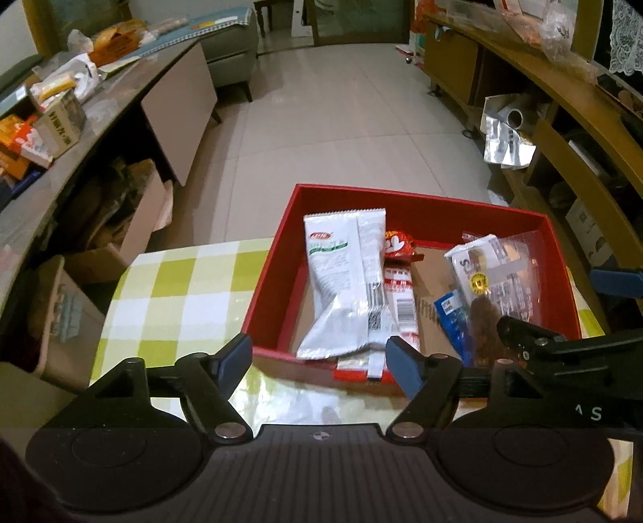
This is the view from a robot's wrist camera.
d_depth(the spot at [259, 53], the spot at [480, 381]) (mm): 1654
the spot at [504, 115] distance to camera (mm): 617
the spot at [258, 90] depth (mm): 1258
